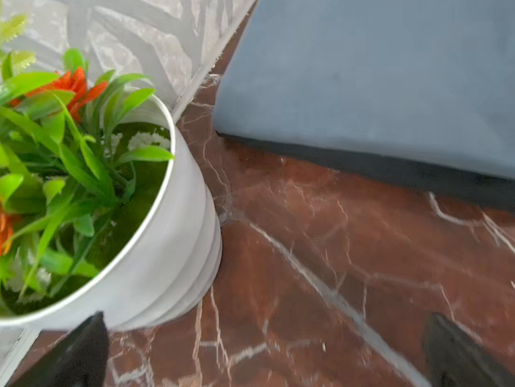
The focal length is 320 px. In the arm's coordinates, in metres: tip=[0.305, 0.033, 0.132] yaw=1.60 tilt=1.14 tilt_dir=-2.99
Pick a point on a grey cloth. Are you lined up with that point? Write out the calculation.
Grey cloth: pixel (387, 58)
Going straight down, the gripper lands at: (314, 377)
Offset right in the picture ~ 0.084 m
Offset up in the picture ~ 0.188 m
Picture right, in the arm's axes = (cos(yaw), sin(yaw)) = (cos(1.60), sin(1.60)) = (-0.029, 1.000)
Picture up, in the arm's axes = (-sin(yaw), cos(yaw)) = (-1.000, -0.029)
Move = offset right * picture right + offset up * picture up = 0.084 * (-0.029, 1.000) + 0.188 * (-1.000, -0.029) = (-0.190, 0.079) m
Target = tip + move = (0.305, 0.033) + (-0.190, 0.079) = (0.115, 0.112) m
Length of the move = sqrt((-0.190)**2 + 0.079**2) = 0.206 m
Lined up (within 0.02 m)? 0.206 >= 0.02, so no
